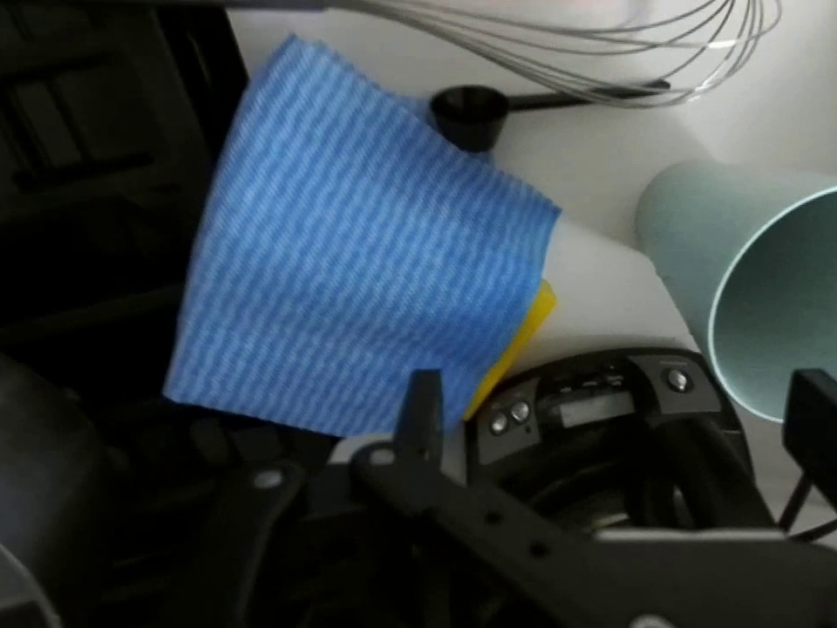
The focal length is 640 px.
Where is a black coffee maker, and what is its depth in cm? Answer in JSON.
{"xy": [605, 419], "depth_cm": 34.2}
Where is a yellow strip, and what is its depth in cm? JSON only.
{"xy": [512, 349], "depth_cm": 32.7}
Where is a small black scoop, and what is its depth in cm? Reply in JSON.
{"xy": [470, 118], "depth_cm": 27.9}
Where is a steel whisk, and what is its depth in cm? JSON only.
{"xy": [614, 52], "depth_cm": 29.2}
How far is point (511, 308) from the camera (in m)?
0.310
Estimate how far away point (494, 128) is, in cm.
27.8
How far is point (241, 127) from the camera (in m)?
0.255
